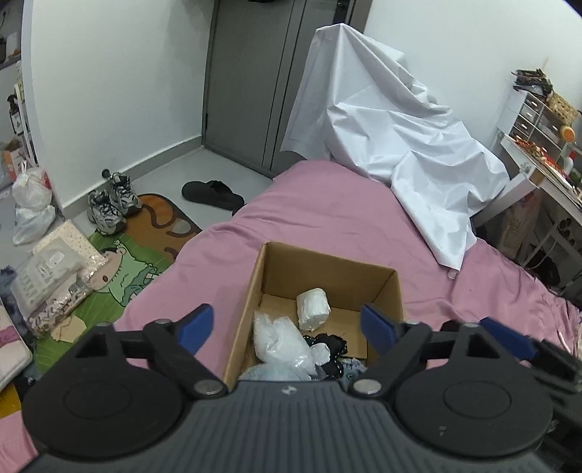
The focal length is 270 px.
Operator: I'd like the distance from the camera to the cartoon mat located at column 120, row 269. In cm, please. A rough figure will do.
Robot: 84 cm
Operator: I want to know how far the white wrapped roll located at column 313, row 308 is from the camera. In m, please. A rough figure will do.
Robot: 0.30 m
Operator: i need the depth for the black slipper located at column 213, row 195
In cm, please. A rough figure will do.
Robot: 115 cm
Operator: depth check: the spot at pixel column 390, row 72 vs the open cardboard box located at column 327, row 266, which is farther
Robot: the spot at pixel column 390, row 72
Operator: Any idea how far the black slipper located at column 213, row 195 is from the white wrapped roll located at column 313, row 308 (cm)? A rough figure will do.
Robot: 97 cm
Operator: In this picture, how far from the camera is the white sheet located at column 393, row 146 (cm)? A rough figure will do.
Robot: 65 cm
